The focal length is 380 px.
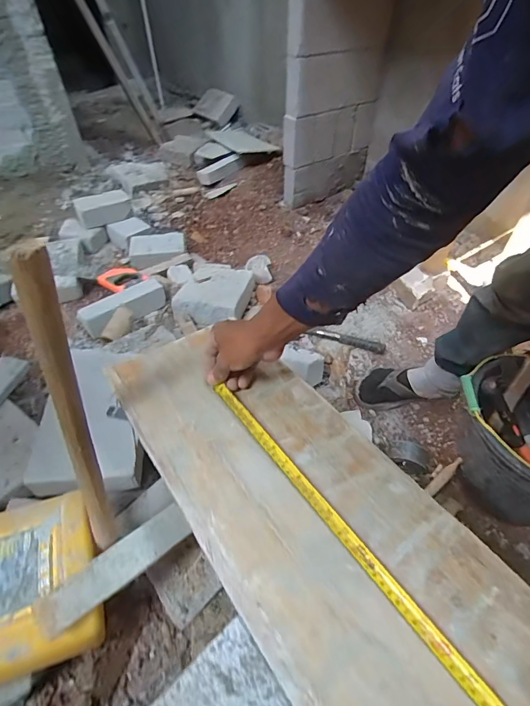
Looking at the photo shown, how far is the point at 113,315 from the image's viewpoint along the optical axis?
1115 millimetres

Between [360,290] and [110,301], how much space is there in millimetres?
932

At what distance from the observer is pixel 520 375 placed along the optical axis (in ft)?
2.368

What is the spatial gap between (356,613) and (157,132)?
283.7cm

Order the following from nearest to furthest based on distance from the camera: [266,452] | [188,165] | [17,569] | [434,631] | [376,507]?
[434,631] → [376,507] → [266,452] → [17,569] → [188,165]

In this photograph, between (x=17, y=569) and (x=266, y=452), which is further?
(x=17, y=569)

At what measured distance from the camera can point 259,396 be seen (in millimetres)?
559

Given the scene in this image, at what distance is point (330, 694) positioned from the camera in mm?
320

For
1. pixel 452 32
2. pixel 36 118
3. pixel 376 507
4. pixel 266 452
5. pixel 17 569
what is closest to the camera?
pixel 376 507

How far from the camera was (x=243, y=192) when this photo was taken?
6.002 ft

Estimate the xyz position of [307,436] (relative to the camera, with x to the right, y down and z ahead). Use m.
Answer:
(0.057, 0.113, 0.510)

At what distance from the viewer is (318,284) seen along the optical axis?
41.3 cm

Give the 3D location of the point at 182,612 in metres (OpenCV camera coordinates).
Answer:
(-0.137, 0.434, 0.631)

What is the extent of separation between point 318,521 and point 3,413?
79.9cm

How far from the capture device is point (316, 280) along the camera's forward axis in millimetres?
411

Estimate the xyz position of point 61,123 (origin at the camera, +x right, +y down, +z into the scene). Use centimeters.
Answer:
(-95.9, -108.1, 178.1)

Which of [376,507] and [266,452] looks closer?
[376,507]

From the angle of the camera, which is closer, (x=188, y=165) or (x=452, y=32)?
(x=452, y=32)

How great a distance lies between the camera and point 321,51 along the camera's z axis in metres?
1.441

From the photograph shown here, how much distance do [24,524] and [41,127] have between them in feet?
6.032

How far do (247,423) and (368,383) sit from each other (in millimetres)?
549

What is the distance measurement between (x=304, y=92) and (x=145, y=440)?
1.566 meters

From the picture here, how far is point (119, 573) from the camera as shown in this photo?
561mm
